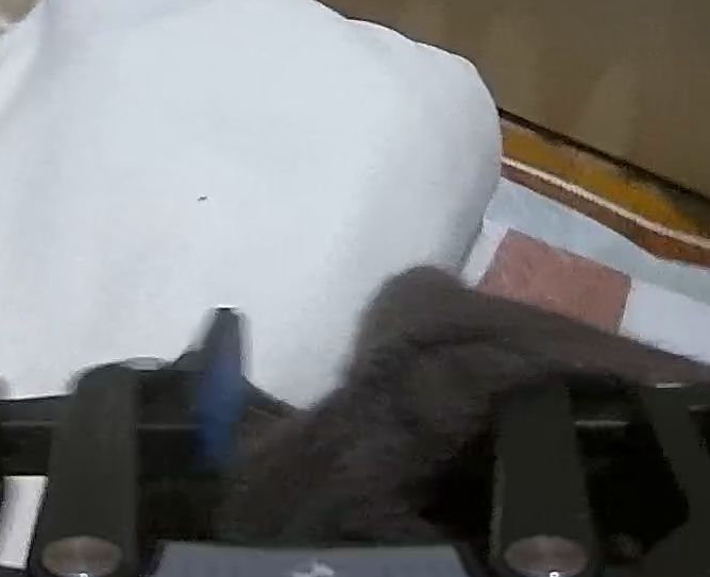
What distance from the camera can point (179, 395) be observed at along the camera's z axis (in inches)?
3.87

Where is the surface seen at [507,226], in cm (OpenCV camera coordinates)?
(8.1, -3.2, 41.8)

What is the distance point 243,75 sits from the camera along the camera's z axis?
1.024ft

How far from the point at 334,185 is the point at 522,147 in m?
0.230

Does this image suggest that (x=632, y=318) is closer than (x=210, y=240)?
No

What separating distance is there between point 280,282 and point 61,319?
6.9cm

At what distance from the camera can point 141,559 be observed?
67 millimetres

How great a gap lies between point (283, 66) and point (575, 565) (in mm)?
285

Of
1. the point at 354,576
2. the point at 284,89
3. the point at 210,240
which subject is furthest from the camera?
the point at 284,89

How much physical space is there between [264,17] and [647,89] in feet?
0.777

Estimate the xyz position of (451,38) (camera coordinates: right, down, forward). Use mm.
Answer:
(62, -155, 479)

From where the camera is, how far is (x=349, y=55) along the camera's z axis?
13.22 inches

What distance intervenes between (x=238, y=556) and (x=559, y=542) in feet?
0.095

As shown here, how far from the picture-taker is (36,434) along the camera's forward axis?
0.295ft

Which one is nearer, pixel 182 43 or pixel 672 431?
pixel 672 431

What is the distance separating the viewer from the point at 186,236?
0.822ft

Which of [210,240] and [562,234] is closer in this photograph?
[210,240]

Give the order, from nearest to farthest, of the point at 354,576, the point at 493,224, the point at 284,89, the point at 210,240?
the point at 354,576
the point at 210,240
the point at 284,89
the point at 493,224

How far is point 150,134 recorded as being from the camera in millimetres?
280

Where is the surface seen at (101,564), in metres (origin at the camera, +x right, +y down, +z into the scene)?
(-0.022, 0.025, 0.065)

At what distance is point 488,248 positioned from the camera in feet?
1.309

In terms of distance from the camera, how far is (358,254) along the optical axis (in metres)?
0.268

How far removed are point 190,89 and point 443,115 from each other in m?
0.108
